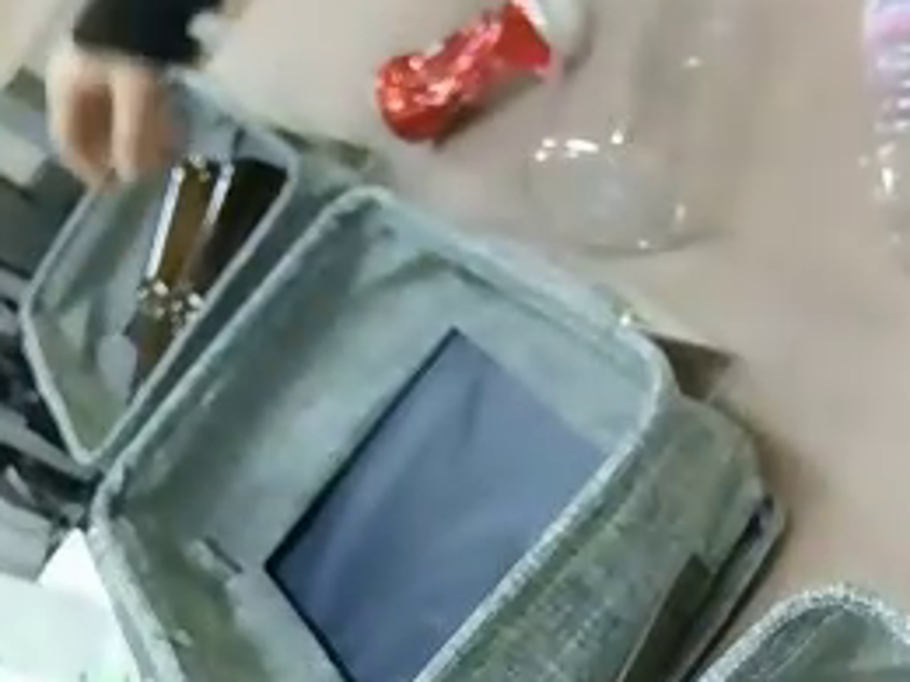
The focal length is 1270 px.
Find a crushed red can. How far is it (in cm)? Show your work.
Position in the image: (432, 89)
Edge pixels: (382, 116), (579, 16)
Apparent size = √((579 − 382)² + (116 − 16)²) = 221 px
Real size ≈ 12.9 cm
Depth = focal length × real size ÷ apparent size = 1270 × 12.9 ÷ 221 = 74.1 cm
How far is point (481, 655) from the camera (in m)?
0.42
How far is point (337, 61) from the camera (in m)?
0.88
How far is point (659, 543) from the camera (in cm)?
42.7
